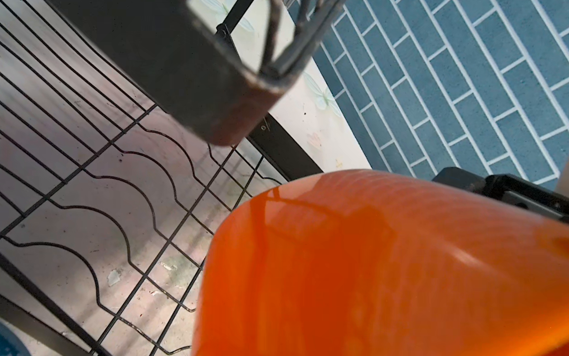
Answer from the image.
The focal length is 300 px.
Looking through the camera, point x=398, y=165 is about 26.3 inches away.
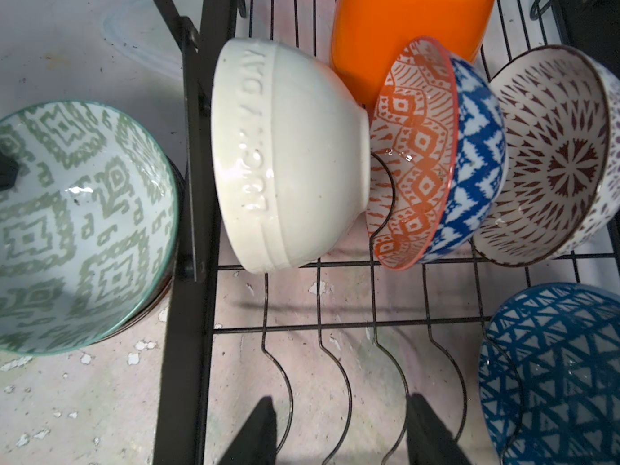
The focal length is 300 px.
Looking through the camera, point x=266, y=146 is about 4.7 inches away.
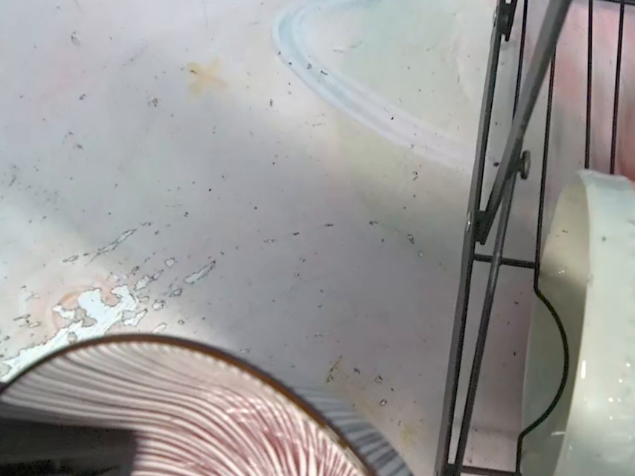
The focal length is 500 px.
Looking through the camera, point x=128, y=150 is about 12.2 inches away.
